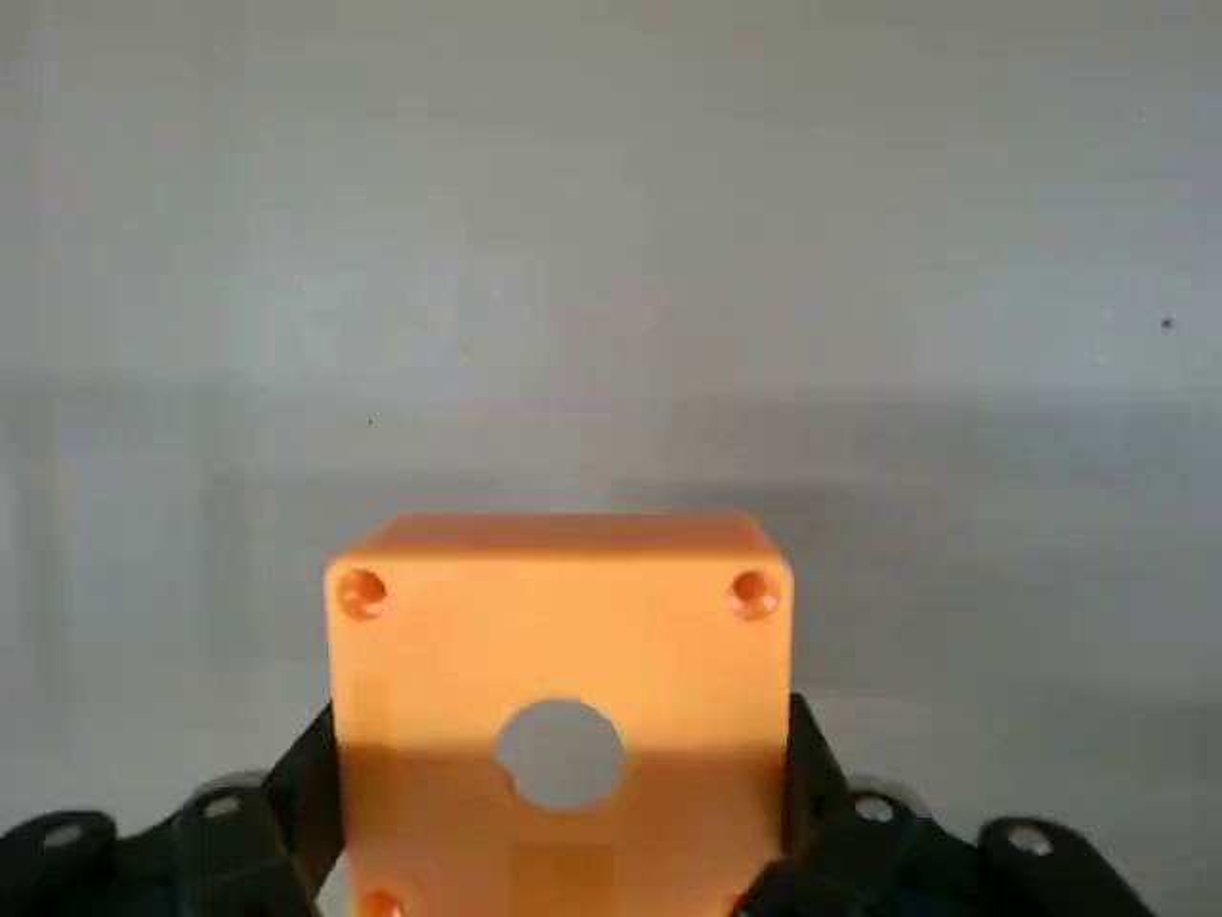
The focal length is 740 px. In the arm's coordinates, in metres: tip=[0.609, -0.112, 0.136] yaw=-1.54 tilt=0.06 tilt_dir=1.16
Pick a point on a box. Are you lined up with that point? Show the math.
Box: at (562, 658)
Going straight down, the gripper lands at: (575, 709)
Gap right in the picture ~ 0.002 m
Gap up in the picture ~ 0.024 m
Picture right, in the arm's axes = (cos(yaw), sin(yaw)) = (cos(-1.54), sin(-1.54)) = (0.031, -1.000)
Picture up, in the arm's axes = (-sin(yaw), cos(yaw)) = (1.000, 0.031)
Move = gap right * picture right + gap up * picture up = 0.002 * (0.031, -1.000) + 0.024 * (1.000, 0.031) = (0.024, -0.001) m
Target = tip + move = (0.609, -0.112) + (0.024, -0.001) = (0.633, -0.113) m
Length of the move = sqrt(0.024**2 + (-0.001)**2) = 0.024 m
Lined up (within 0.02 m)? 0.024 >= 0.02, so no
